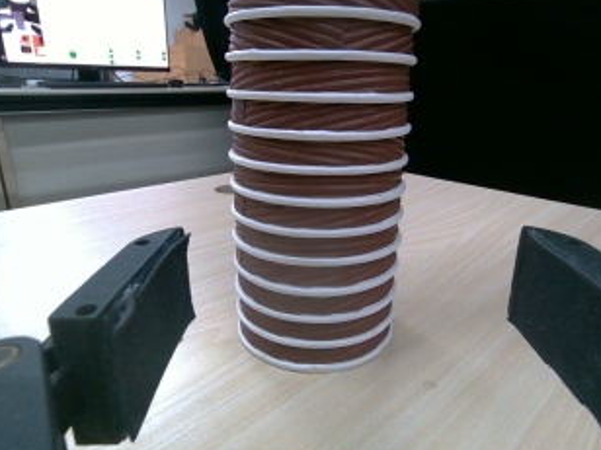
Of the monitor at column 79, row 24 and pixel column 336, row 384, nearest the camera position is pixel column 336, row 384.
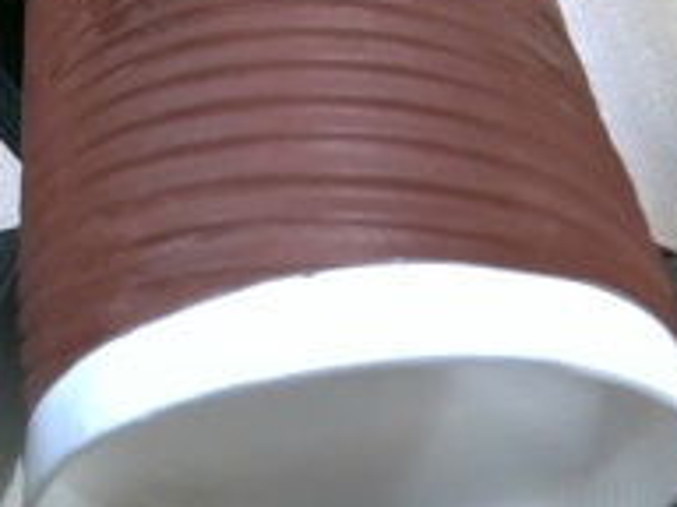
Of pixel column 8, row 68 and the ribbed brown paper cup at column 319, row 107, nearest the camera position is the ribbed brown paper cup at column 319, row 107.
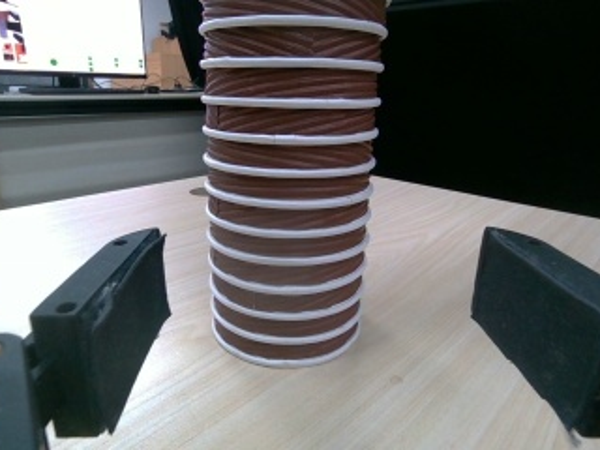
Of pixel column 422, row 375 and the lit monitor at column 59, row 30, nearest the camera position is pixel column 422, row 375.
